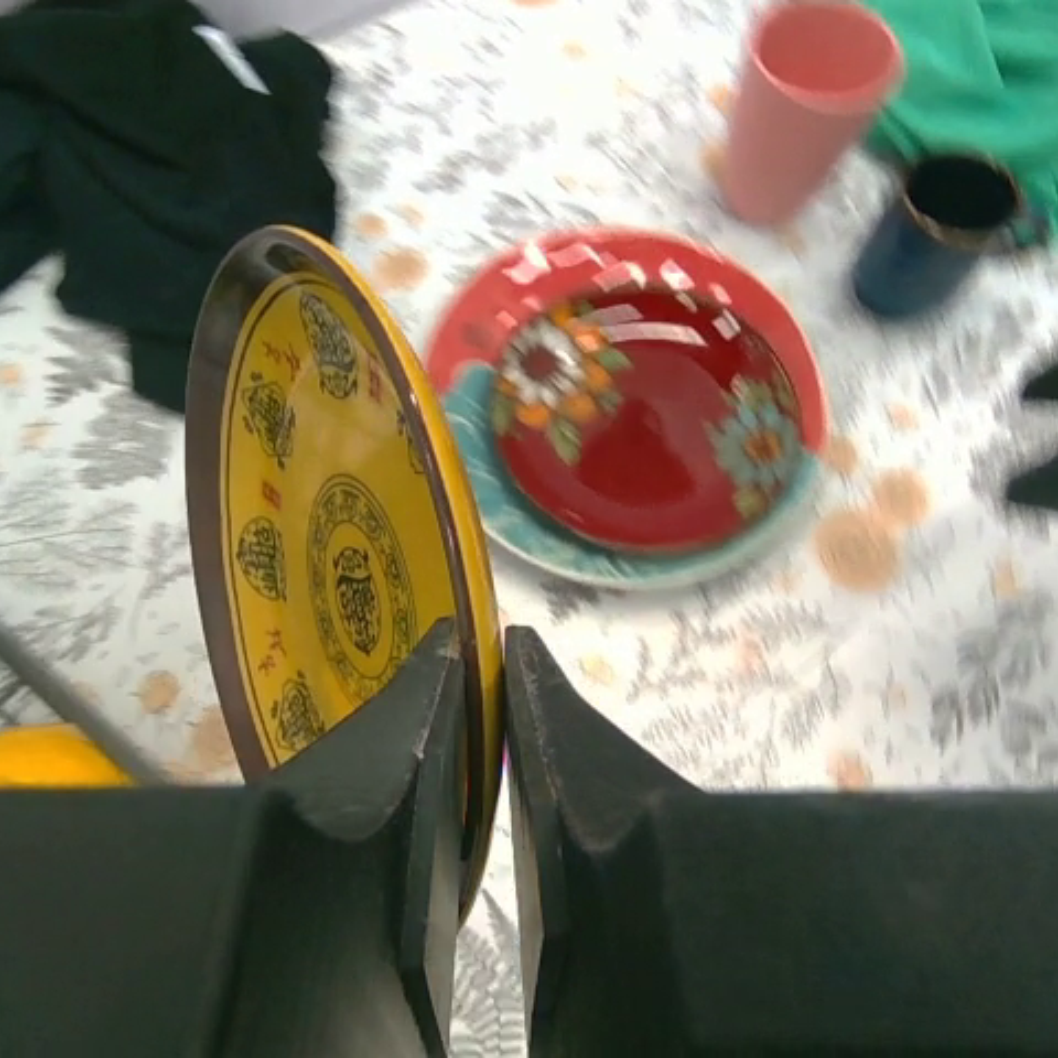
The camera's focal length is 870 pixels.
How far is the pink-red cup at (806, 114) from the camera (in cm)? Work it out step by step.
Physical span ≈ 6.9 cm
Edge pixels: (743, 71), (850, 145)
Apparent span = √((850 − 743)² + (145 − 71)²) = 130 px
Distance = focal length × physical span / apparent span = 870 × 6.9 / 130 = 46.2 cm
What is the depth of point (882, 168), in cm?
54.5
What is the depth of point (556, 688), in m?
0.11
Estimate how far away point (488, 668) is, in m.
0.13
